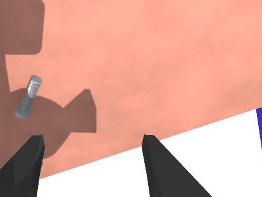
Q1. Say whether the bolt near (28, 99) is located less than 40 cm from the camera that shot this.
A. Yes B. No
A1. A

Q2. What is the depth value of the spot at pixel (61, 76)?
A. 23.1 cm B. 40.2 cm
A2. A

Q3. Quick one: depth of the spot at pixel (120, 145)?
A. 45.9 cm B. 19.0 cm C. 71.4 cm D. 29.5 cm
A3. D

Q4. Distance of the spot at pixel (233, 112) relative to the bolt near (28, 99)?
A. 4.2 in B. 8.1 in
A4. B

